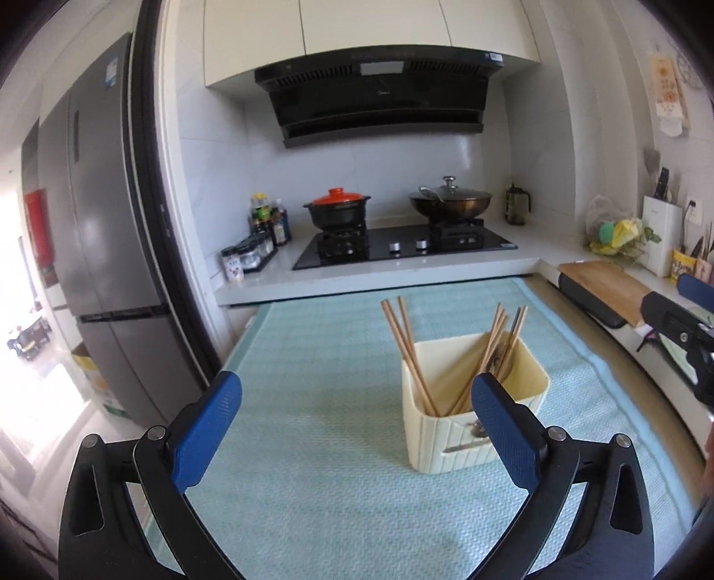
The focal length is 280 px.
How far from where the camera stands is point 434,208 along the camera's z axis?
34.61 inches

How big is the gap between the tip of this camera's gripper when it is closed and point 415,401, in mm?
220

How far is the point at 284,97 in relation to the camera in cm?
84.8

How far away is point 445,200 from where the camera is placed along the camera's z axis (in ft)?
2.715

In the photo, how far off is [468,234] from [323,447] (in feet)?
2.783

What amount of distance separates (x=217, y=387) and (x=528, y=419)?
11.2 centimetres

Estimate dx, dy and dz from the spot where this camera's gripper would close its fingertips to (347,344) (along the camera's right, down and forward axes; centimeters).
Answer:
(-1.5, 6.8, 45.0)

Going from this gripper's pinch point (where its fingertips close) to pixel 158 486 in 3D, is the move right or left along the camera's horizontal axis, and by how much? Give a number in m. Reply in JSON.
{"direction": "left", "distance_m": 0.049}

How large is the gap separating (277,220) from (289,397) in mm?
906

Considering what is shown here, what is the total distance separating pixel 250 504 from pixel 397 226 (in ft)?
3.851

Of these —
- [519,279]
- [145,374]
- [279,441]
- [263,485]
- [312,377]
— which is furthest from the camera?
[145,374]

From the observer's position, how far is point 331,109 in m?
0.922

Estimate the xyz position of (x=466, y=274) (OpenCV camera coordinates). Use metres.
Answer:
(0.321, -0.062, 0.745)

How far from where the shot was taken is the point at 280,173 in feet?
3.853

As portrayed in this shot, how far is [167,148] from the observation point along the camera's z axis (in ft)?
1.794

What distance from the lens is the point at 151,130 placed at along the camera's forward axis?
506 millimetres

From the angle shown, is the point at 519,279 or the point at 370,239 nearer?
the point at 519,279

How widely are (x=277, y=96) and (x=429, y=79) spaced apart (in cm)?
59.8

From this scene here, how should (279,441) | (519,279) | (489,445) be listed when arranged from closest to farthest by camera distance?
(489,445), (279,441), (519,279)

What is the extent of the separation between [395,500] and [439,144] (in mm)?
1306

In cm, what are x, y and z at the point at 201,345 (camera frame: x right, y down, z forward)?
(-51.1, 16.8, 80.8)

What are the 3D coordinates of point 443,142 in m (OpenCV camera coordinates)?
(0.413, -0.708, 1.091)

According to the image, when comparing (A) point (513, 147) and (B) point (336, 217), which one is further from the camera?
(A) point (513, 147)

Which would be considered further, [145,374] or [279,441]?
[145,374]

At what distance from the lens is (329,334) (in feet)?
2.033

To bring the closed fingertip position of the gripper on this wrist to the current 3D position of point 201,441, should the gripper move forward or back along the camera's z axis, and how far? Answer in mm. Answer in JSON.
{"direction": "back", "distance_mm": 59}

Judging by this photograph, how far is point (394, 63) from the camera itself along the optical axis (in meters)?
0.704
